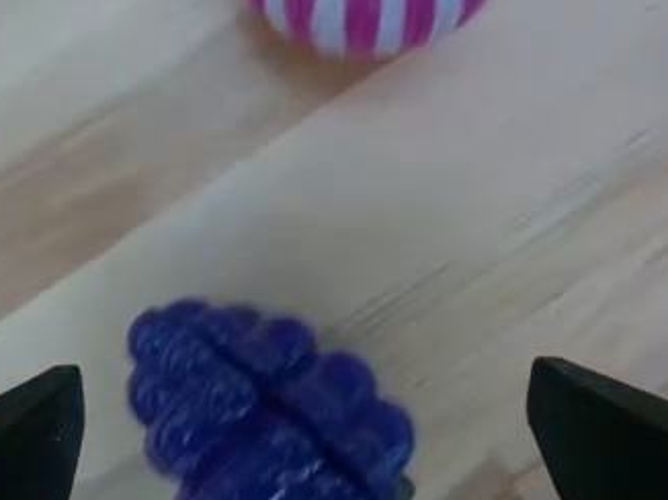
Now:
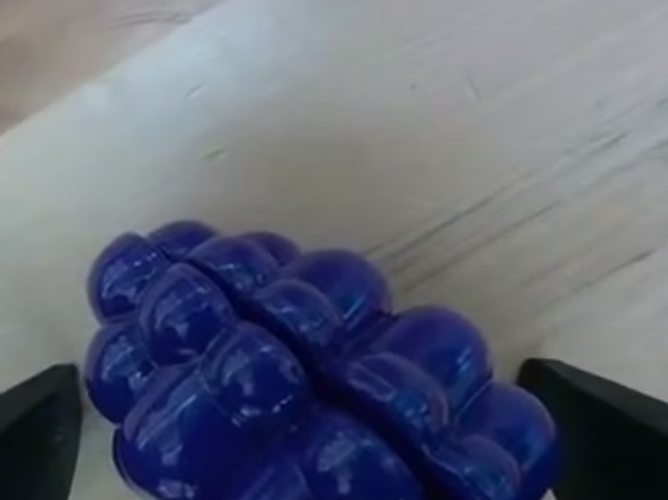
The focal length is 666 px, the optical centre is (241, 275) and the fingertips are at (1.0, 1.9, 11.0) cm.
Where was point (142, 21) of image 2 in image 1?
[209, 162]
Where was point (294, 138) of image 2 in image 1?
[308, 231]
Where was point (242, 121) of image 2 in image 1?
[274, 222]
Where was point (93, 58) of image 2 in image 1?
[178, 187]
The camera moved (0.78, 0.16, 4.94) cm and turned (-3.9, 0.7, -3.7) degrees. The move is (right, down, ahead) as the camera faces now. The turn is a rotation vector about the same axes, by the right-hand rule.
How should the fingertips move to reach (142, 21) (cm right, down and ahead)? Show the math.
In image 1: (209, 162)
Lens distortion: small
Without the rotation = (209, 162) rotated by (3.9, -0.7, 3.7) degrees = (209, 113)
Disparity in y = 113 - 21 = 92 px
Pixels from centre = 113 - 275 = -162 px
Depth = (focal length * move down - pixels from centre * move ahead) / disparity = (666 * 0.16 - (-162) * 4.94) / 92 = (106.56 - (-800.28)) / 92 = 906.84 / 92 = 9.9 cm
Right of the camera = (x - centre x) * depth / focal length = (142 - 241) * 9.9 / 666 = -1.5 cm
Down from the camera = (y - centre y) * depth / focal length = (21 - 275) * 9.9 / 666 = -3.8 cm
From the fingertips = (right, down, depth) - fingertips = (-1.5, -3.8, 9.9) - (1.0, 1.9, 11.0) = (-2.5, -5.7, -1.1) cm
Between the fingers? no
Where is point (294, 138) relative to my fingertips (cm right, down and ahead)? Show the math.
In image 1: (308, 231)
Lens distortion: small
Without the rotation = (308, 231) rotated by (3.9, -0.7, 3.7) degrees = (304, 189)
Disparity in y = 189 - 138 = 51 px
Pixels from centre = 189 - 275 = -86 px
Depth = (focal length * move down - pixels from centre * move ahead) / disparity = (666 * 0.16 - (-86) * 4.94) / 51 = (106.56 - (-424.84)) / 51 = 531.4 / 51 = 10.4 cm
Right of the camera = (x - centre x) * depth / focal length = (294 - 241) * 10.4 / 666 = 0.8 cm
Down from the camera = (y - centre y) * depth / focal length = (138 - 275) * 10.4 / 666 = -2.1 cm
From the fingertips = (right, down, depth) - fingertips = (0.8, -2.1, 10.4) - (1.0, 1.9, 11.0) = (-0.2, -4.0, -0.6) cm
Between the fingers? no
